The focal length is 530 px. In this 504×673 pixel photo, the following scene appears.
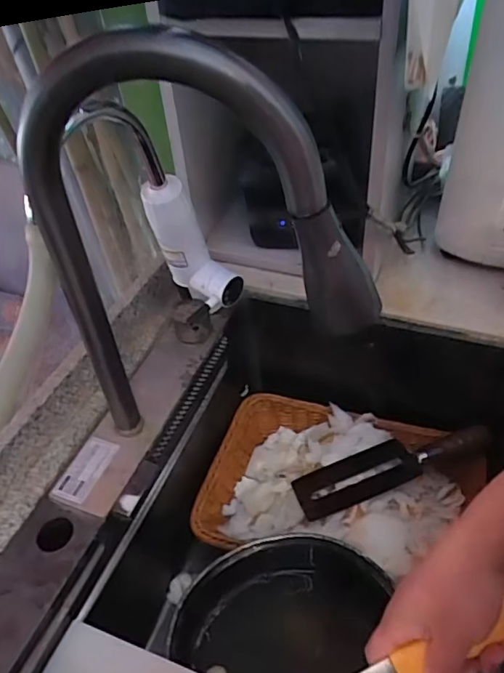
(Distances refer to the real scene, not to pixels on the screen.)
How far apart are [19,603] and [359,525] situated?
38.7 cm

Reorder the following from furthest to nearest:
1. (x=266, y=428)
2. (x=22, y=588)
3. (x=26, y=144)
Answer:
(x=266, y=428), (x=22, y=588), (x=26, y=144)

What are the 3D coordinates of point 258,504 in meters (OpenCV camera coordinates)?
(0.010, 0.231, 0.734)

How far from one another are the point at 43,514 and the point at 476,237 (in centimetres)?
60.3

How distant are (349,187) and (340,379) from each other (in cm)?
30.1

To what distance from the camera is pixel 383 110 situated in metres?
0.559

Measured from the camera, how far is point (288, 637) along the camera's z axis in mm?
592

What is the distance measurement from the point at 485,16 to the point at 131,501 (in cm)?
57.6

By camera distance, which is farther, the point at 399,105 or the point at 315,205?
the point at 399,105

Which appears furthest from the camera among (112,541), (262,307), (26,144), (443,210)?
(262,307)

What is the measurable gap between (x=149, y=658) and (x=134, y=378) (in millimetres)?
296

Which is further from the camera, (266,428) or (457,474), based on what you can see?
(266,428)

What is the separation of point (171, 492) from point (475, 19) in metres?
0.779

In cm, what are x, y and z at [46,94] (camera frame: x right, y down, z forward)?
(-11.6, -13.7, 30.2)

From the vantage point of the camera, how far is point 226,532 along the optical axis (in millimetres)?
714

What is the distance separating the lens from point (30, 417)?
1.801ft

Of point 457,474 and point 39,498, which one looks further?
point 457,474

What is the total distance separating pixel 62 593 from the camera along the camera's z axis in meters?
0.472

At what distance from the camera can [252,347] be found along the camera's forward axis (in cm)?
81.6

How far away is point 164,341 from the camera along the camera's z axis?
68.8cm

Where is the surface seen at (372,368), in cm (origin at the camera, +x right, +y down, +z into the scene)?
(19.3, 5.2, 85.4)

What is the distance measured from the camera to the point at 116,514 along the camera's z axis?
1.709 ft

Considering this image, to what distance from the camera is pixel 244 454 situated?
0.807 m
